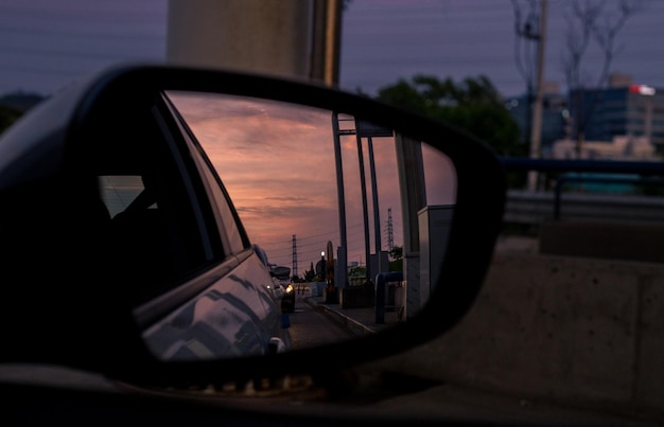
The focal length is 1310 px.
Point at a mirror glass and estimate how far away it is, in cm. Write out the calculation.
Location: (324, 215)
Endpoints: (190, 92), (413, 315)
Span in pixels = √((413 - 190)² + (315 - 92)²) = 315 px
Real span ≈ 17.0 cm
Distance = focal length × real span / span in pixels = 1310 × 17.0 / 315 = 70.7 cm
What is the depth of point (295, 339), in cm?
67.2
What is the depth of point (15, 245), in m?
0.528
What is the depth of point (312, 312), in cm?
68.1
